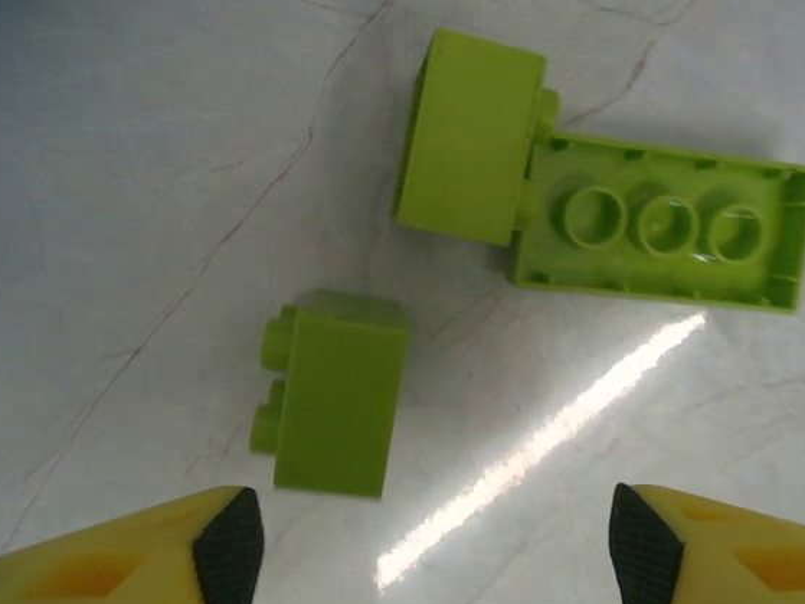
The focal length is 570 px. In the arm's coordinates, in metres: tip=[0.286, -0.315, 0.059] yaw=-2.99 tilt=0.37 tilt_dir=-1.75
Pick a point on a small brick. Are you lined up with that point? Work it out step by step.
Small brick: at (339, 404)
Spot straight below the gripper: (413, 435)
Gap right in the picture: about -0.016 m
Gap up in the picture: about 0.018 m
Picture right, in the arm's axes = (cos(yaw), sin(yaw)) = (cos(-2.99), sin(-2.99)) = (-0.989, -0.151)
Picture up, in the arm's axes = (-sin(yaw), cos(yaw)) = (0.151, -0.989)
Move = gap right * picture right + gap up * picture up = -0.016 * (-0.989, -0.151) + 0.018 * (0.151, -0.989) = (0.019, -0.015) m
New position = tip + move = (0.286, -0.315) + (0.019, -0.015) = (0.305, -0.330) m
Distance to move = sqrt(0.019^2 + (-0.015)^2) = 0.024 m
Lined up (within 0.02 m)? 0.024 >= 0.02, so no
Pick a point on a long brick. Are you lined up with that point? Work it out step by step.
Long brick: at (663, 231)
Spot straight below the gripper: (413, 435)
Gap right in the picture: about 0.054 m
Gap up in the picture: about 0.046 m
Picture right, in the arm's axes = (cos(yaw), sin(yaw)) = (cos(-2.99), sin(-2.99)) = (-0.989, -0.151)
Picture up, in the arm's axes = (-sin(yaw), cos(yaw)) = (0.151, -0.989)
Move = gap right * picture right + gap up * picture up = 0.054 * (-0.989, -0.151) + 0.046 * (0.151, -0.989) = (-0.046, -0.054) m
New position = tip + move = (0.286, -0.315) + (-0.046, -0.054) = (0.240, -0.369) m
Distance to move = sqrt((-0.046)^2 + (-0.054)^2) = 0.071 m
Lined up (within 0.02 m)? 0.071 >= 0.02, so no
